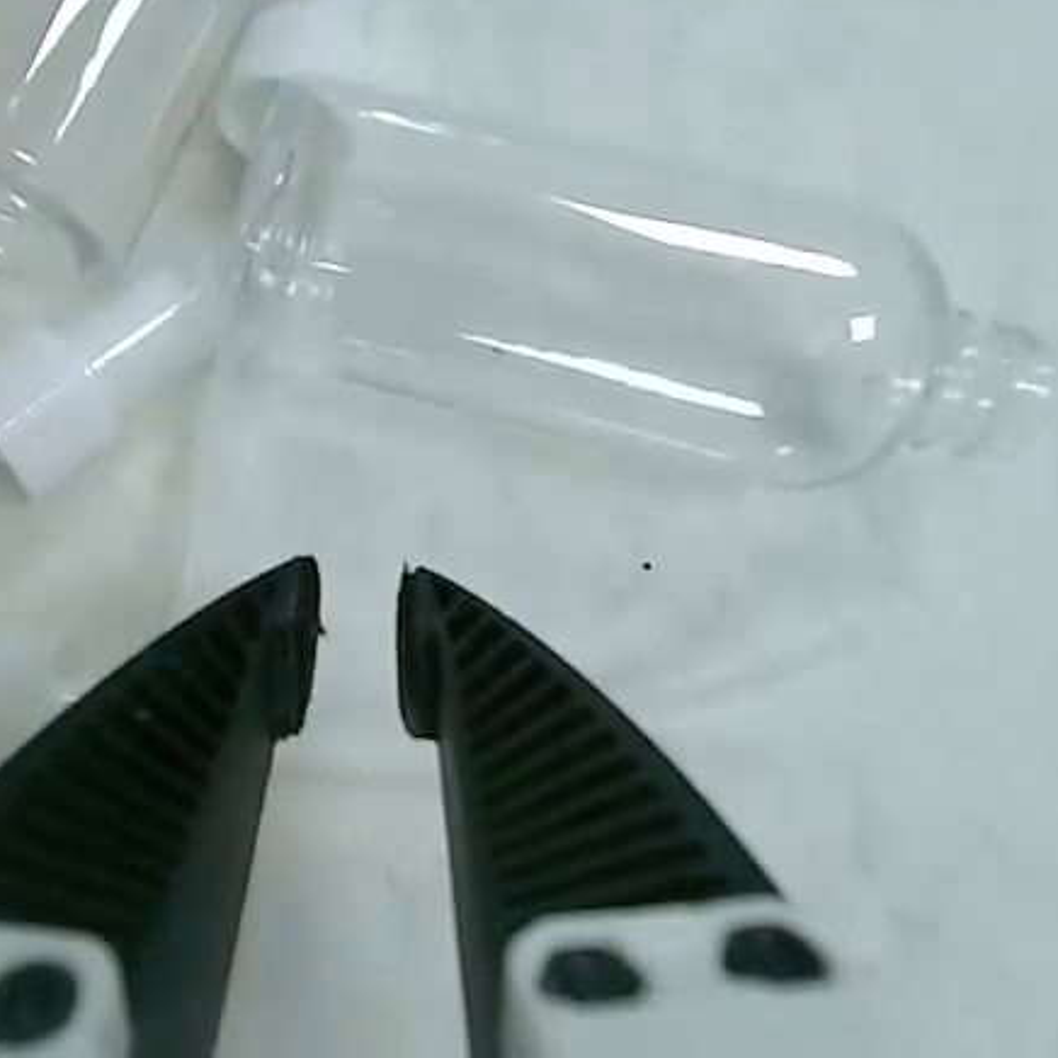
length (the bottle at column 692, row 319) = 14.2 centimeters
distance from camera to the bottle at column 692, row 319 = 19.4 centimeters
